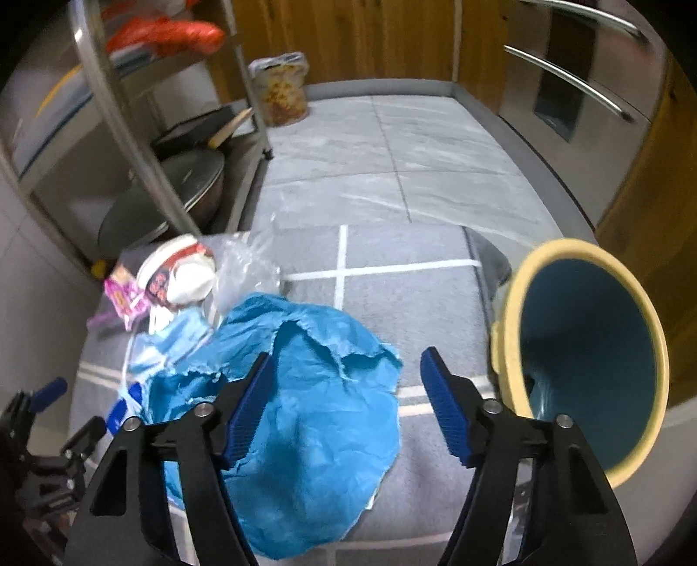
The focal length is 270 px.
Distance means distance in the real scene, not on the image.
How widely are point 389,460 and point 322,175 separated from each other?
0.74 m

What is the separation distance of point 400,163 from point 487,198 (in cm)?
28.3

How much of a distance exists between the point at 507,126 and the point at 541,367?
820mm

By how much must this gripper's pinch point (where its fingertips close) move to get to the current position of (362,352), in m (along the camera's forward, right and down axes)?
(0.038, 0.007, 0.004)

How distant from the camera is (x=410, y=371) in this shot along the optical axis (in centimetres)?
20.5

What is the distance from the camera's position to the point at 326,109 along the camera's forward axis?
103.7cm

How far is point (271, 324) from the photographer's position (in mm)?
168

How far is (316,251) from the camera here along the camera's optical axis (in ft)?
0.91

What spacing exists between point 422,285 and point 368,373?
10.8 centimetres

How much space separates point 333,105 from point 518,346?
4.214 feet

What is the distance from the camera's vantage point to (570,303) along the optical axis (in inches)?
10.54

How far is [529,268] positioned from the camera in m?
0.20

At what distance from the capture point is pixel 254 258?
21.9 cm

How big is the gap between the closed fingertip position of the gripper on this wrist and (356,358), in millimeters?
45

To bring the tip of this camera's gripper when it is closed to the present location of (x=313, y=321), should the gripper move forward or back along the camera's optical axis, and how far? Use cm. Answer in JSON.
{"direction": "forward", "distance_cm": 4.0}

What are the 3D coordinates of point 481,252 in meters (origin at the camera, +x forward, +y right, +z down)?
(0.270, 0.145, -0.039)

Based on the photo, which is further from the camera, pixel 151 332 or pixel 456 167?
pixel 456 167

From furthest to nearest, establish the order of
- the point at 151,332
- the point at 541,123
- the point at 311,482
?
the point at 541,123 → the point at 151,332 → the point at 311,482

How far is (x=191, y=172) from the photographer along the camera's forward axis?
16.15 inches

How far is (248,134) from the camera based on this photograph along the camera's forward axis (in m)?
0.72

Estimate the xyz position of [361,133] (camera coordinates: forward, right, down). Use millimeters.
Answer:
(866, 44, -565)

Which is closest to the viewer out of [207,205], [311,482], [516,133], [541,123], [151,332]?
[311,482]

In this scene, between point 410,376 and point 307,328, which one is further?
point 410,376

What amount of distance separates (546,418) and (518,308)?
0.33 metres

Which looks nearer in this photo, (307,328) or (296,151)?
(307,328)

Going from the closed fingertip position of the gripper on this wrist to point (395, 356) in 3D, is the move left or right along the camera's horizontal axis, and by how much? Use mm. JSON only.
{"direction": "right", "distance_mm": 30}

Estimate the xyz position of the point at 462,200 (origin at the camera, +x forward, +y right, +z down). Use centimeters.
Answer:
(63.9, 29.9, -23.3)
